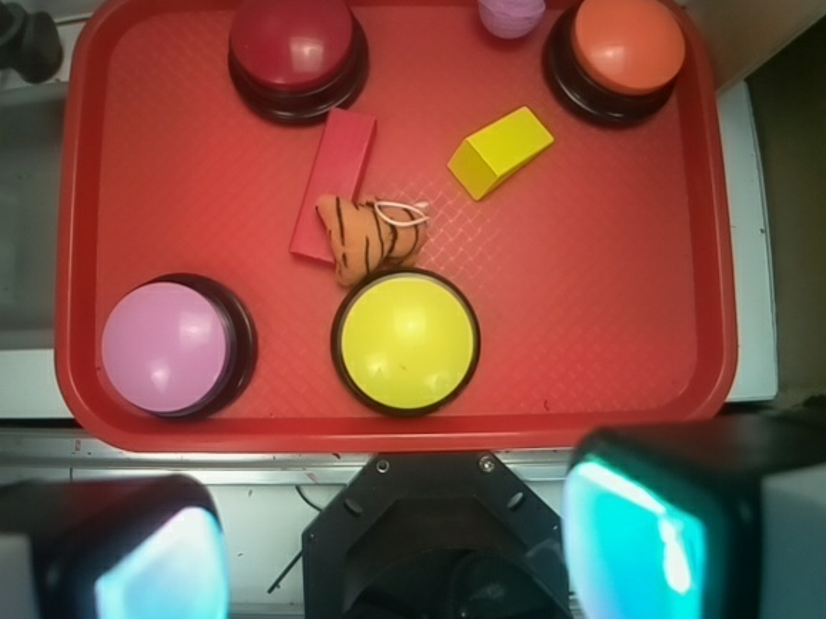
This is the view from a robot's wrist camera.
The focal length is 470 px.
is the yellow button thinner than 6 inches across
1. Yes
2. No
=> 1
the depth at the red tray?
1. 35 inches
2. 6 inches
3. 11 inches
4. 20 inches
=> 3
What's the length of the vector from the yellow button at x=405, y=340 to the yellow block at x=500, y=151?
1. 2 inches
2. 5 inches
=> 2
More than 3 inches wide: is that true of the yellow block?
1. No
2. Yes
=> 1
How far is the yellow button from me, looking through this camera?
1. 10 inches
2. 21 inches
3. 45 inches
=> 1
